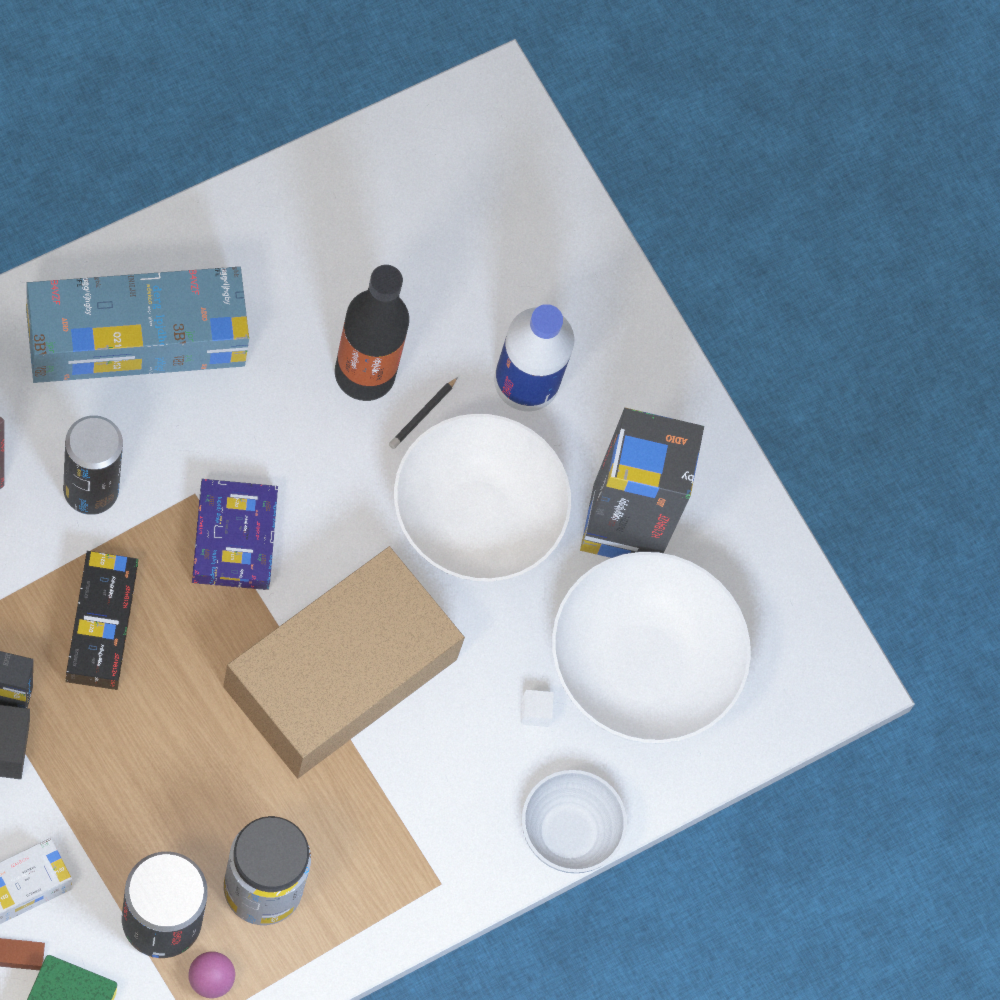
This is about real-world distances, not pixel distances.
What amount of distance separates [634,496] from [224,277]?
18.12 inches

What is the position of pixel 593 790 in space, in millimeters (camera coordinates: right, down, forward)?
(88, 272, 3786)

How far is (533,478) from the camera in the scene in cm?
388.8

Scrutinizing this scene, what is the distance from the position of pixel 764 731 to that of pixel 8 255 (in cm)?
142.9

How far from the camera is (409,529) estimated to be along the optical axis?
3.841m

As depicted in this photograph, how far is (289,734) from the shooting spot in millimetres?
3717

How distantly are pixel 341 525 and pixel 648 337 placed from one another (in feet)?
1.199

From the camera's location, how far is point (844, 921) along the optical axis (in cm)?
471.6

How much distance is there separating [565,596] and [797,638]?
9.43 inches

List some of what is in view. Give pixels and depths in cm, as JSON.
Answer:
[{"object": "bowl", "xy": [651, 647], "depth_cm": 386.0}]

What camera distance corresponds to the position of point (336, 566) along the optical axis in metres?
3.855

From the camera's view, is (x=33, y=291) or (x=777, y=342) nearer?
(x=33, y=291)

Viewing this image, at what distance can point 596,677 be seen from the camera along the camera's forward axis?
12.603 ft

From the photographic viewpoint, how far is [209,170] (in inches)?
194.79

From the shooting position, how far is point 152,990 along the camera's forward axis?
3695mm

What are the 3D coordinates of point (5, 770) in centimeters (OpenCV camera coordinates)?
(-45.6, 24.9, 372.3)
